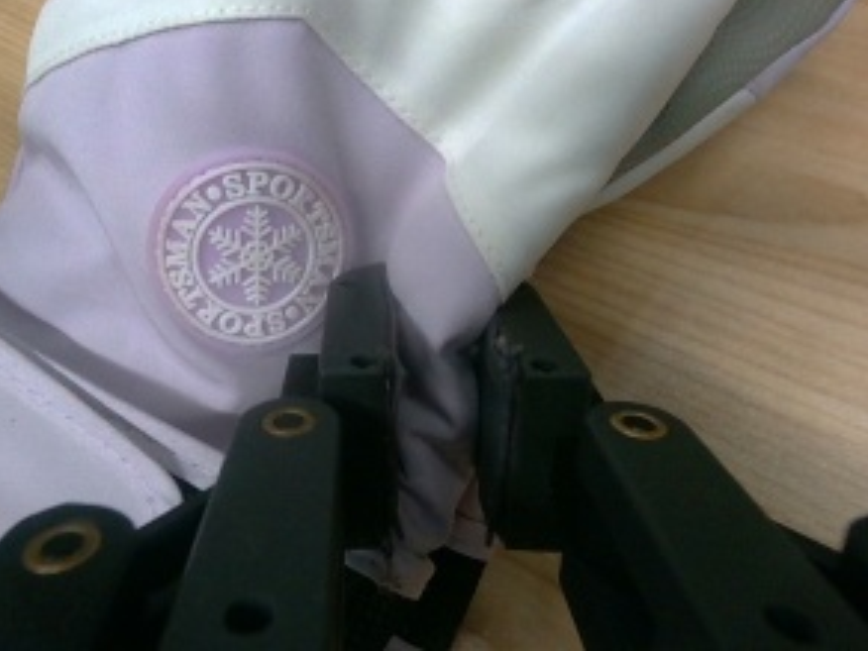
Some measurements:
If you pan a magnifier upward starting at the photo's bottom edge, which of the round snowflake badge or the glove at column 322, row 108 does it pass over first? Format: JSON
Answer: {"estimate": "the round snowflake badge"}
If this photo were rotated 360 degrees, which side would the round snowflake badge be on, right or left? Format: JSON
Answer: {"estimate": "left"}
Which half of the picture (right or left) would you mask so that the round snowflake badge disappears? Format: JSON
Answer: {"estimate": "left"}
